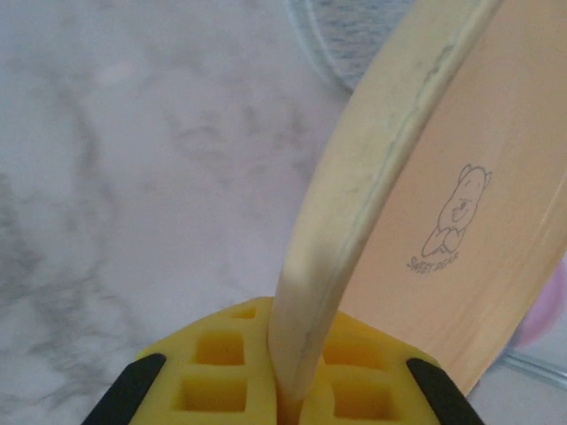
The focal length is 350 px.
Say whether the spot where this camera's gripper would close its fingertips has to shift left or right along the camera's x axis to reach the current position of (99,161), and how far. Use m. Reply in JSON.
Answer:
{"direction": "left", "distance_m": 0.110}

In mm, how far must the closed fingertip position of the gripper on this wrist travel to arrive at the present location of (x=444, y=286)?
85

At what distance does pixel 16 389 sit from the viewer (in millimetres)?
192

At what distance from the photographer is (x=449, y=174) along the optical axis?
0.378 ft

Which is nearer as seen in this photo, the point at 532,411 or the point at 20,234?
the point at 20,234

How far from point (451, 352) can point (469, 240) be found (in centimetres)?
5.8

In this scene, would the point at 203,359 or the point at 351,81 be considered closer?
the point at 203,359

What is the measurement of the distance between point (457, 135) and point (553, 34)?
0.141 ft

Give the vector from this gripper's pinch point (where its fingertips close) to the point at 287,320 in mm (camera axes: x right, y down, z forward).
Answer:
(0, -10, -34)

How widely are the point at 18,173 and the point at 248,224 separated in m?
0.166

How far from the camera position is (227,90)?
0.869 ft

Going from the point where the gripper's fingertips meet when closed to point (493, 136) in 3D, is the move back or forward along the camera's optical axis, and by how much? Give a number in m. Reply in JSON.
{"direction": "forward", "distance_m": 0.024}

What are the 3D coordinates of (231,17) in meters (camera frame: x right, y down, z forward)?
(-0.038, -0.146, 0.259)

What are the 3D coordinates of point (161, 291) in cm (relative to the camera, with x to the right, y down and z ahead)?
(-8.7, 5.8, 24.9)

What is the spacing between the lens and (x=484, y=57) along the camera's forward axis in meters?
0.097

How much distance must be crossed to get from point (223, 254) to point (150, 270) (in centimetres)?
6.3

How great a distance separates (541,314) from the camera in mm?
340

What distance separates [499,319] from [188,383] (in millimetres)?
173

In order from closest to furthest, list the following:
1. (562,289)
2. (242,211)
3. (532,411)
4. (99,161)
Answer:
(99,161) < (242,211) < (562,289) < (532,411)

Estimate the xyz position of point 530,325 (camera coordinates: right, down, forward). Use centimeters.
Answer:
(24.4, 11.3, 33.7)

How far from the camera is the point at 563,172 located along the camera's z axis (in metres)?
0.155

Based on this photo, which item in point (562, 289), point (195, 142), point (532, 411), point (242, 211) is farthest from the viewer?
point (532, 411)

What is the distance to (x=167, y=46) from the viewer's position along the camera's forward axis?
0.743 ft

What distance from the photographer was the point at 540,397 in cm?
79.7

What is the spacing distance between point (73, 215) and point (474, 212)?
0.681 feet

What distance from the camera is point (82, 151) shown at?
0.653 feet

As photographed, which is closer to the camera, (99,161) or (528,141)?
(528,141)
